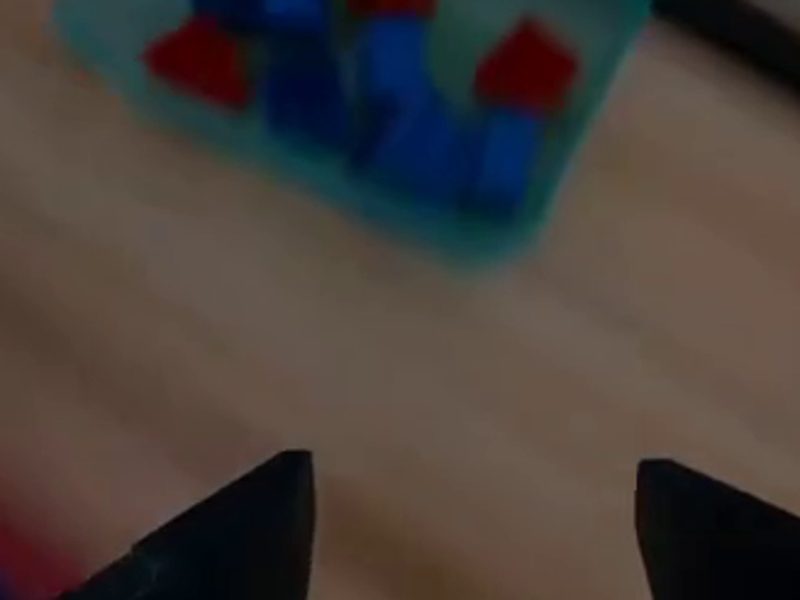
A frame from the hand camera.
Q: With x increasing toward the image's left edge, which of the small blue studded plastic brick at (x=393, y=62) or the red block at (x=525, y=79) has the larger x?
A: the small blue studded plastic brick
Q: If the small blue studded plastic brick at (x=393, y=62) and the red block at (x=525, y=79) were both pushed leftward across the camera's view, which of the small blue studded plastic brick at (x=393, y=62) or the red block at (x=525, y=79) would be in the lead?
A: the small blue studded plastic brick
